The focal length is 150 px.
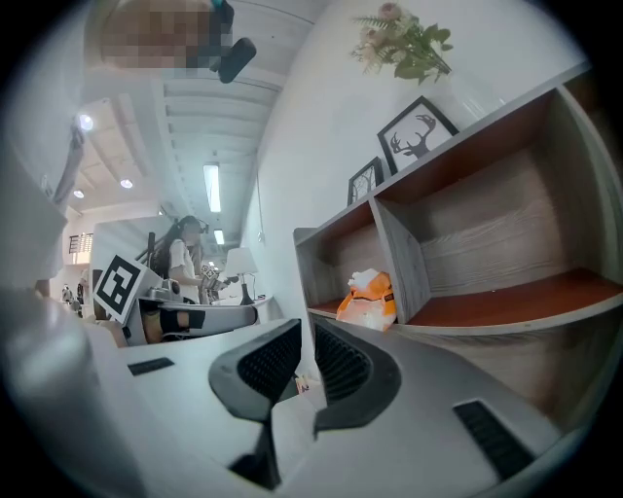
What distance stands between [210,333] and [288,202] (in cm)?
83.2

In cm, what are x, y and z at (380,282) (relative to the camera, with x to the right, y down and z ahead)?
(11.7, 6.0, 23.5)

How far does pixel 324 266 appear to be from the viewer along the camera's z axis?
0.511m

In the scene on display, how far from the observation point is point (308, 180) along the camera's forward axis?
66.0 centimetres

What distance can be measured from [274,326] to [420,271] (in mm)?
276

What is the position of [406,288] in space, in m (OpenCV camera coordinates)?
(0.148, 0.064, 0.203)

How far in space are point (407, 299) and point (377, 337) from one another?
6.62 inches

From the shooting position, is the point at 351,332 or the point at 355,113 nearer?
the point at 351,332

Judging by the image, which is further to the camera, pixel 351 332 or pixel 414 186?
pixel 414 186

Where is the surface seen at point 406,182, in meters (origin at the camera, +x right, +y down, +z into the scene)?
(0.140, -0.097, 0.186)

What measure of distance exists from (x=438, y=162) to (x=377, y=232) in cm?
22.9

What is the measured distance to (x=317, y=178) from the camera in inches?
23.11

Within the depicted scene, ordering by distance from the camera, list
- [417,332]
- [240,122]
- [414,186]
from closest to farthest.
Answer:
[417,332], [414,186], [240,122]

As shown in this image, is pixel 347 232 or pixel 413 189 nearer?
pixel 413 189

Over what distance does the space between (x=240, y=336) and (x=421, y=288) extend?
295 mm

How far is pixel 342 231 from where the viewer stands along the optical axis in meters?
0.391

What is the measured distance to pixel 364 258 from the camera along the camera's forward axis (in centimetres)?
39.8

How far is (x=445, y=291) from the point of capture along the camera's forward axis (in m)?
0.222

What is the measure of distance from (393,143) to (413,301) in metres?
0.333

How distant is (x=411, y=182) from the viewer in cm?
18.5

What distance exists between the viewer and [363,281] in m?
0.250

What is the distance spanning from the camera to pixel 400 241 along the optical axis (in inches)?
8.89

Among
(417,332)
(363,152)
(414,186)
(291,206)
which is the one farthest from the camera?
(291,206)
